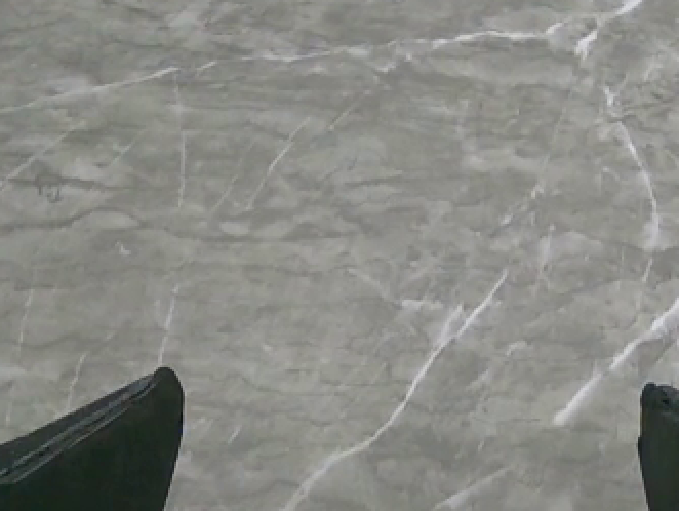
<question>Ranking point (321, 206) and point (132, 362) by distance from the camera, which comes out farther?</question>
<answer>point (321, 206)</answer>
<question>Ranking point (546, 214) and point (17, 499) by distance from the camera, which comes out farther?</question>
<answer>point (546, 214)</answer>
<question>Ranking point (167, 321) and point (649, 434) by distance from the camera, which comes out farther?</question>
<answer>point (167, 321)</answer>
<question>How far is point (634, 234) from where the picture was taken? A rough figure will do.</question>
<answer>approximately 11 inches</answer>
<question>Estimate the distance that separates point (17, 499) and point (634, 234). A rough figure will do.</question>
<answer>approximately 9 inches</answer>
